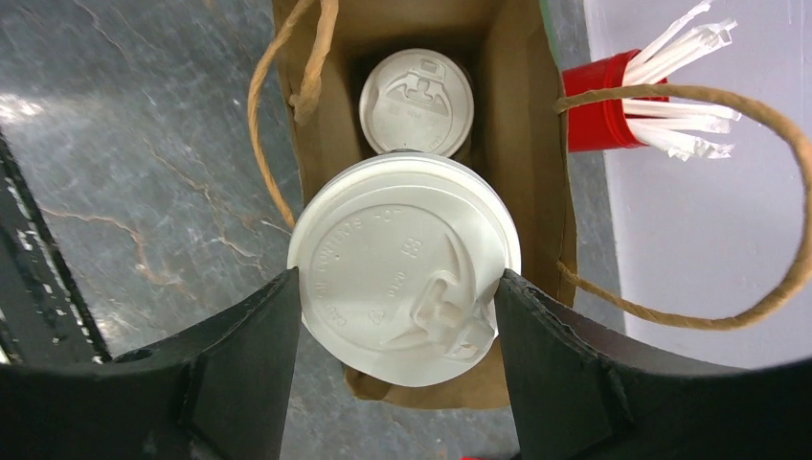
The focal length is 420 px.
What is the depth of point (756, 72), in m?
0.515
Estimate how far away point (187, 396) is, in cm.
6.8
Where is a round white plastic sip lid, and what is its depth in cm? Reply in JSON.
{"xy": [404, 240], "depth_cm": 14.2}
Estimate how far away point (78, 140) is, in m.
0.310
